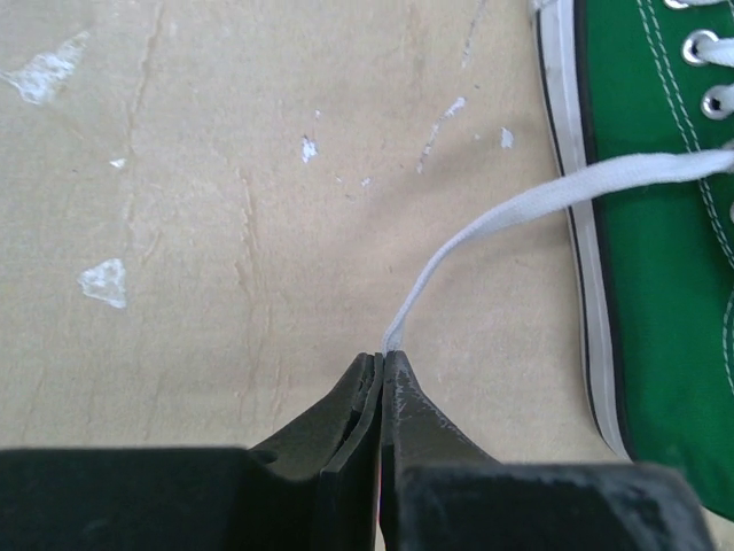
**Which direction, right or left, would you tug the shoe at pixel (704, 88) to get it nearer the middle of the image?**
left

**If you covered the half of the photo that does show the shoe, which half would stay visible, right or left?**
left

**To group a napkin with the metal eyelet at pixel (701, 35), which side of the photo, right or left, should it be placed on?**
right

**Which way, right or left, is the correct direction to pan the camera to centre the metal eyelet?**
right

